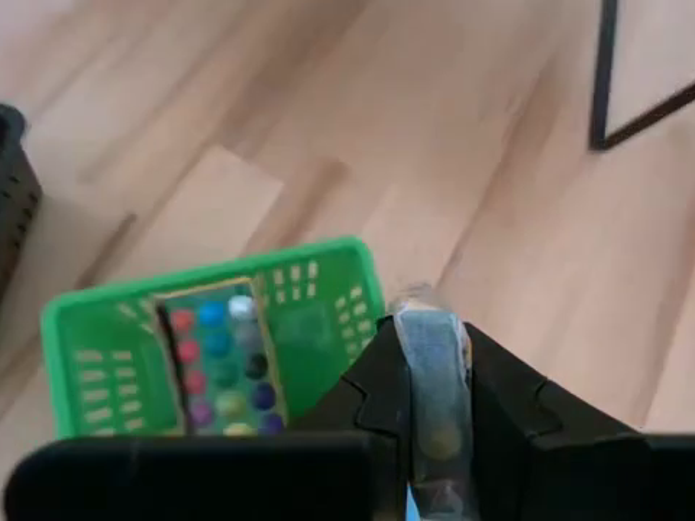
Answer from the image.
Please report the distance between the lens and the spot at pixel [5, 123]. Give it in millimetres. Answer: The spot at pixel [5, 123] sits 183 millimetres from the camera.
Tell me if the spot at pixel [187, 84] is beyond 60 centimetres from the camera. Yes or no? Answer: no
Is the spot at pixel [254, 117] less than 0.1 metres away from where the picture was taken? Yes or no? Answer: no
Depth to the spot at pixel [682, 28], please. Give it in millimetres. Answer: In camera coordinates, the spot at pixel [682, 28] has a depth of 318 millimetres.
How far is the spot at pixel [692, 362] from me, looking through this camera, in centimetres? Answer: The spot at pixel [692, 362] has a depth from the camera of 25.5 centimetres.
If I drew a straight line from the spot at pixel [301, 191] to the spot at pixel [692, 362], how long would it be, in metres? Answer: The distance of the spot at pixel [301, 191] from the spot at pixel [692, 362] is about 0.245 metres.
